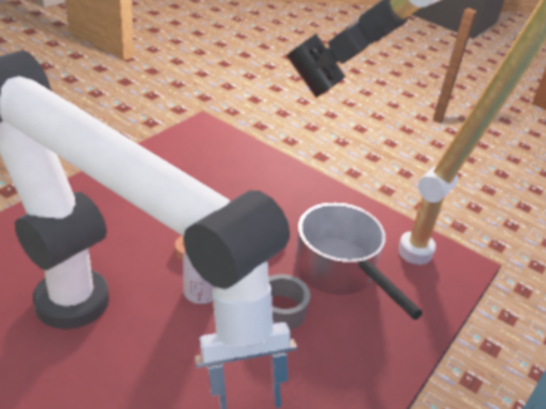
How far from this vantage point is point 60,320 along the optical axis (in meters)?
1.063

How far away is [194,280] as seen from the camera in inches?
43.63

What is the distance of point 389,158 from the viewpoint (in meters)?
2.706

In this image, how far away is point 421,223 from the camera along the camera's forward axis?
1.232 m

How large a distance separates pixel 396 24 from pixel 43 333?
807mm

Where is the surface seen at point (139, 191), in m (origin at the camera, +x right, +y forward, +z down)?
(-0.167, 0.804, -0.017)

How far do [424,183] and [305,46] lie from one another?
0.360 m

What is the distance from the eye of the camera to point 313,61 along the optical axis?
1.231m

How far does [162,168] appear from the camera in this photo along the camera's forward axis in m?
0.811

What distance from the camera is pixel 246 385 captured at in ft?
3.345

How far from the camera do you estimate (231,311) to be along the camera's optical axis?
78.2 cm

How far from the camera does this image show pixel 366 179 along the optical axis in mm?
2564

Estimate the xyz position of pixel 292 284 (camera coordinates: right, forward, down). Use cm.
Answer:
(3.7, 115.5, 15.0)

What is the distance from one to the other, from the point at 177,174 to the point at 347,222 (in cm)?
55.8

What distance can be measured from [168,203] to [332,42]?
51.9 centimetres

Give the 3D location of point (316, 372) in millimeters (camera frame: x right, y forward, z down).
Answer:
(74, 1050, 287)

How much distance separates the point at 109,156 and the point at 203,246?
18.1cm
